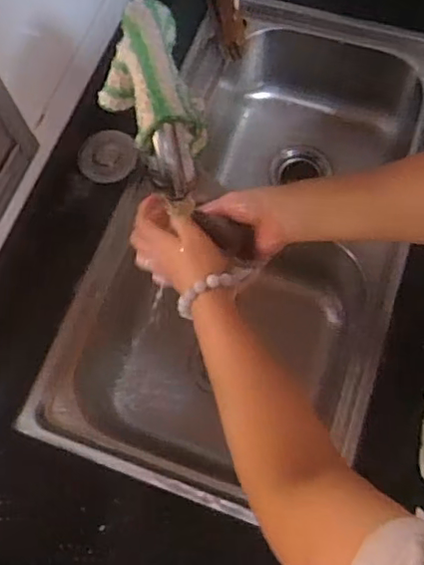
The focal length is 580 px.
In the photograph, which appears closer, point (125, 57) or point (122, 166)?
point (125, 57)

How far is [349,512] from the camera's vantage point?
39.8 cm

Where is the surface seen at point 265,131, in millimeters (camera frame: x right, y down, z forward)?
(98, -276, 1050)

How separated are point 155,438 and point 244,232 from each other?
0.393 metres

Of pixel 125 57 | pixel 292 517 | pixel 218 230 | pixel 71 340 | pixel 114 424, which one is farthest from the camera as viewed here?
pixel 114 424

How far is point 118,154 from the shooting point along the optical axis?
0.801 metres

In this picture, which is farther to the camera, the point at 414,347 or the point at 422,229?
the point at 414,347

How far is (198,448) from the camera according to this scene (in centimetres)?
87.2

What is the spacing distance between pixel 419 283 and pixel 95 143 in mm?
472

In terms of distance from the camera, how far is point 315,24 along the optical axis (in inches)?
35.52

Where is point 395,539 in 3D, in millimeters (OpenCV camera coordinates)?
(91, 128, 293)

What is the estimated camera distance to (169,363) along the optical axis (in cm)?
92.3

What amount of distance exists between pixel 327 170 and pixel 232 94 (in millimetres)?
215

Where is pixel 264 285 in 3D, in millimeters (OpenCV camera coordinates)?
(83, 5, 918)

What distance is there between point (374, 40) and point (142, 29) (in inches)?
21.68

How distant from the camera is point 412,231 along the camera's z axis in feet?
1.734

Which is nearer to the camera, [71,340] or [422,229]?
[422,229]

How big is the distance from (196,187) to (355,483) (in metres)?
0.501

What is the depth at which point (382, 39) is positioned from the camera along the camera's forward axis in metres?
0.884

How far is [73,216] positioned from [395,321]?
43.8 centimetres

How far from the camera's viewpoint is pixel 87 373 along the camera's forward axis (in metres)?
0.872

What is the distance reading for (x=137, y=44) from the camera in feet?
1.511

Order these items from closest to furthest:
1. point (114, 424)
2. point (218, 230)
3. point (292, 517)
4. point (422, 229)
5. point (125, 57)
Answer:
point (292, 517)
point (125, 57)
point (422, 229)
point (218, 230)
point (114, 424)
